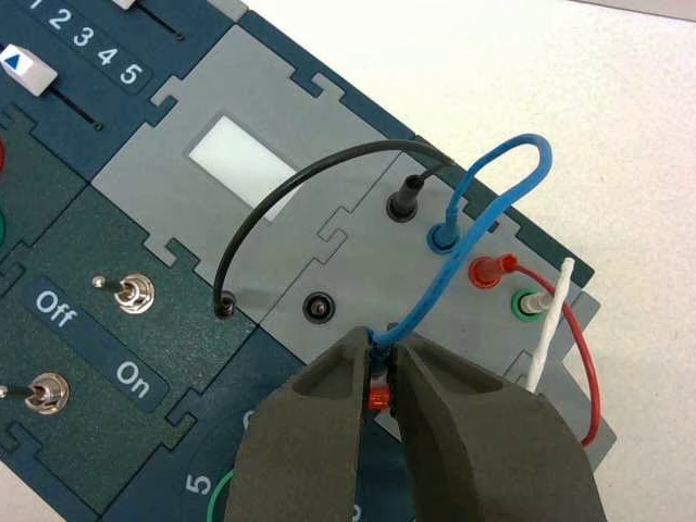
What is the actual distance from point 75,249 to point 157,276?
0.04 meters

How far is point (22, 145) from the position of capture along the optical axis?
20.5 centimetres

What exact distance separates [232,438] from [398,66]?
243 mm

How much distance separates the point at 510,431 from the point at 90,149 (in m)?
0.21

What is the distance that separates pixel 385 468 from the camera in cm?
18.6

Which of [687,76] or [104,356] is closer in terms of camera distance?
[104,356]

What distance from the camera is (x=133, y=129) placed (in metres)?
0.21

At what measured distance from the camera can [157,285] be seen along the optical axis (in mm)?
196

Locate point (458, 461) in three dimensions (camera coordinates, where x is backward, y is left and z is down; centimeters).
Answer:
(-7.5, -1.8, 3.3)

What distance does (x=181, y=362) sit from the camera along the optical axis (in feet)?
0.63

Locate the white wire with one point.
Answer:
(548,327)

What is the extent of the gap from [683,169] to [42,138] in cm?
36.0

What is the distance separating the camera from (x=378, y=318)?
0.20 m

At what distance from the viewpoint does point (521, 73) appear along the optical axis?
0.985ft

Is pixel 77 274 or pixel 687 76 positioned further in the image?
pixel 687 76

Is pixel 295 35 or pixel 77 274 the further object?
pixel 295 35

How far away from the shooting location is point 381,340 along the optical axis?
0.439 feet

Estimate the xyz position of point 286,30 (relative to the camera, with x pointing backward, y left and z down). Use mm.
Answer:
(-306, 41, -153)

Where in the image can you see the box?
(149, 179)
